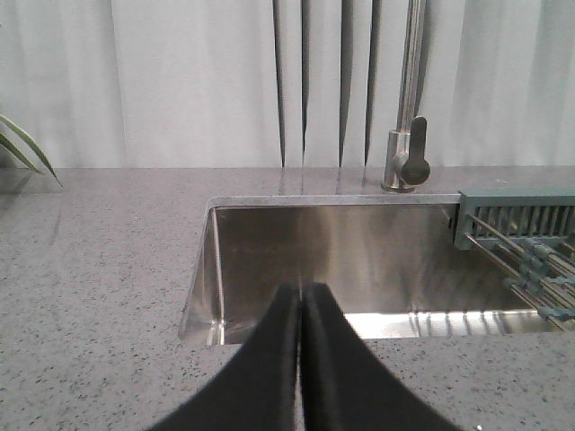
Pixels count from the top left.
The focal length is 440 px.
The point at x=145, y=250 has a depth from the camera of 46.4 centimeters.
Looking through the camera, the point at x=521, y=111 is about 81.5 centimeters away.
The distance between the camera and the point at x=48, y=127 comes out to 77.1 centimeters.
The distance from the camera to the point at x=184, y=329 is 33.1 centimeters.
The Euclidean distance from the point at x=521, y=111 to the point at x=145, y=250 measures 71.3 centimeters.
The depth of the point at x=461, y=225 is 67.9 centimeters.
